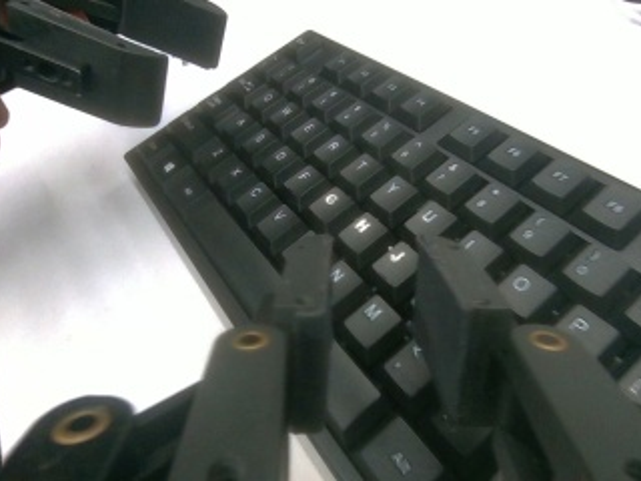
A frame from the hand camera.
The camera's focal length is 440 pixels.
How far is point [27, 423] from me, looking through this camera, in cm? Around 17 centimetres.
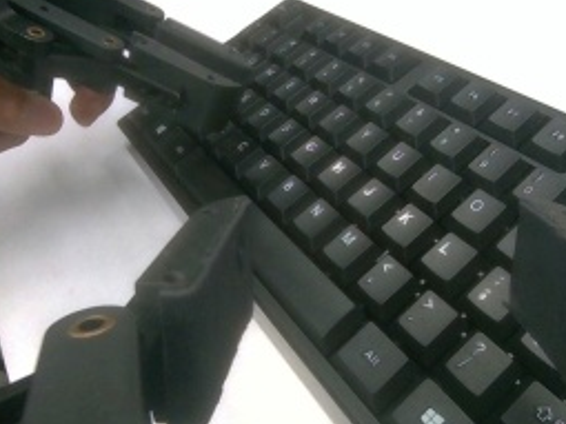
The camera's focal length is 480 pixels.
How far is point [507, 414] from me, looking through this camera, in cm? Around 12 centimetres.
